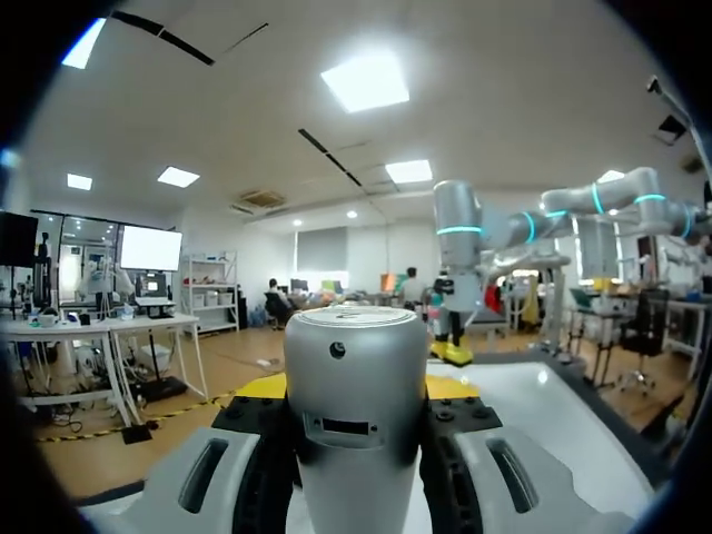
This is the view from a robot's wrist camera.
1. Estimate, in the real 3D scene, the distance from the probe at pixel (356, 402) to point (234, 125). [metres] Number only.
2.74
2. Camera distance of the probe at pixel (356, 402) (metres)? Number only.
0.07
3. In this image, which is closer: point (381, 406) or point (189, 139)?
point (381, 406)
4. Kindly provide the distance between point (208, 312) and point (189, 139). [metres] Number only.
3.39
5. Kindly provide the distance between point (515, 122) and point (264, 268). [metres] Number only.
5.65
6. am i right that point (515, 122) is further from camera than point (208, 312)
Return a boolean.
False
